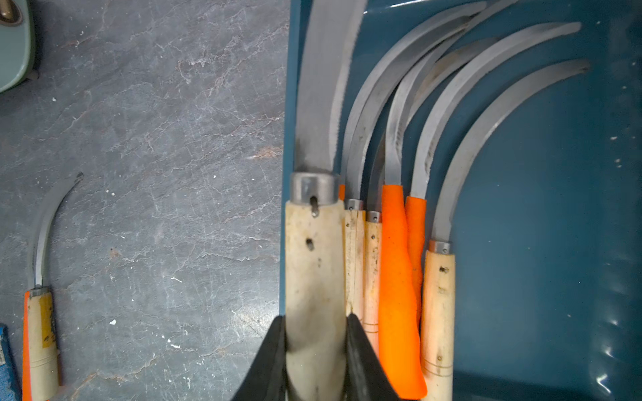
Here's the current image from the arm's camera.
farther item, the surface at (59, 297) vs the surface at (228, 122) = surface at (59, 297)
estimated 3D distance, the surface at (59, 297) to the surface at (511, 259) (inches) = 20.9
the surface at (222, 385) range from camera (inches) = 9.8
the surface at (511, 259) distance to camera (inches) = 6.9
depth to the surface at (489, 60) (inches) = 6.7
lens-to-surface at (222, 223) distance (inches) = 9.7
